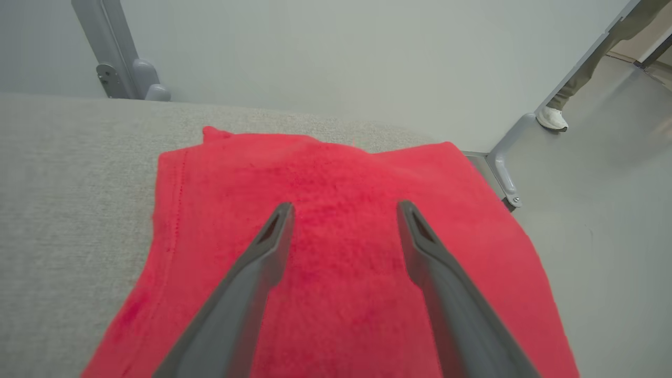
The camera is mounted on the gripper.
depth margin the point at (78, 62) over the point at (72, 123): 0.244 meters.
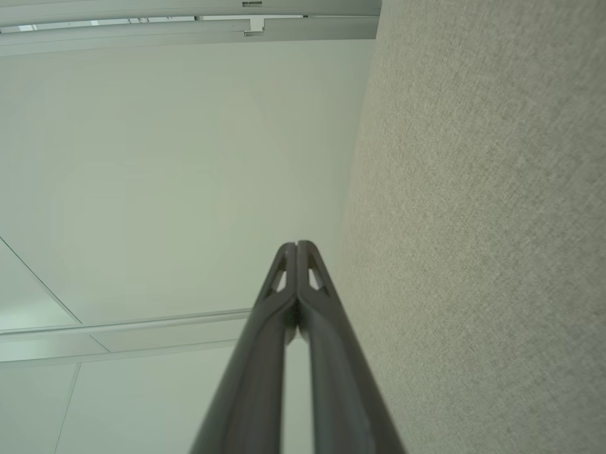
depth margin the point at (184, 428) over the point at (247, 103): 0.301 meters.
